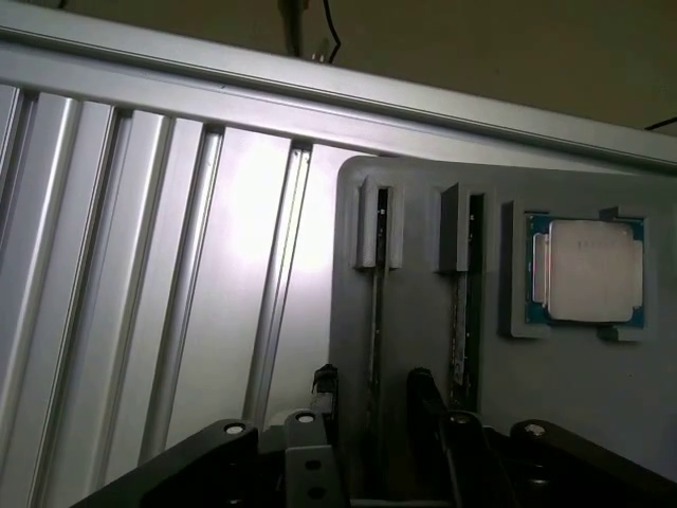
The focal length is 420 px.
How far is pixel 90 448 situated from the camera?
0.174 m

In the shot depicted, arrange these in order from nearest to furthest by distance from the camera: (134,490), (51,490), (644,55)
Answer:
(134,490)
(51,490)
(644,55)

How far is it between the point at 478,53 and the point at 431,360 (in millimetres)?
1168

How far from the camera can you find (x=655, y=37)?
3.847ft

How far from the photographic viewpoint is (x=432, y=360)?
0.182 m

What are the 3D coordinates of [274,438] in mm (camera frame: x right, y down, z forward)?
(-16, 45, 104)

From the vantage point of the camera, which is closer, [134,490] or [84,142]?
[134,490]

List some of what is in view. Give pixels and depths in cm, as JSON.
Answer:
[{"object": "grey holder", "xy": [592, 414], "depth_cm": 18.6}, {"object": "ram", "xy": [378, 319], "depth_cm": 17.9}, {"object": "wider green card", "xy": [462, 319], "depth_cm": 18.0}, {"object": "square processor chip", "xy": [592, 270], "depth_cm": 17.7}]

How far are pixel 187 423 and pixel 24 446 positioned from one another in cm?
6.7

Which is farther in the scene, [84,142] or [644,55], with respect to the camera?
[644,55]

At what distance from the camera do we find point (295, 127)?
7.52 inches

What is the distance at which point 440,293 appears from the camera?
0.184 m

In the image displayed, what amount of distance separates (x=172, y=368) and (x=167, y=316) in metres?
0.023

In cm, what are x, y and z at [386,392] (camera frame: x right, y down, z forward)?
(2.1, 5.7, 17.8)

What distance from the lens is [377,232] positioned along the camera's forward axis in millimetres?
171

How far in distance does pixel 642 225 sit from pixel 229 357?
0.190m

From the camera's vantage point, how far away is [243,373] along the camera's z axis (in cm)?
18.2

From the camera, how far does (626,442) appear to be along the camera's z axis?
0.186 m
